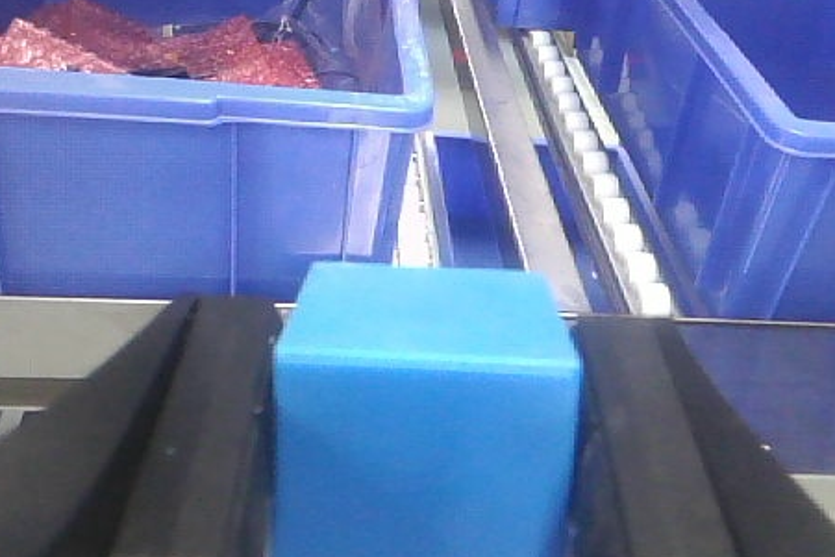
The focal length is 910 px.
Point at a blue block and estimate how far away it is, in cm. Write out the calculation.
Location: (430, 382)
Endpoints: (278, 441), (572, 453)
Size in pixels = sqrt((572 - 278)^2 + (453 - 441)^2) = 294 px
Physical size ≈ 3.3 cm
Depth = focal length * physical size / size in pixels = 910 * 3.3 / 294 = 10.2 cm
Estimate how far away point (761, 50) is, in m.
1.00
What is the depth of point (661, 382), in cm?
10.1
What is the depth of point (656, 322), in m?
0.11
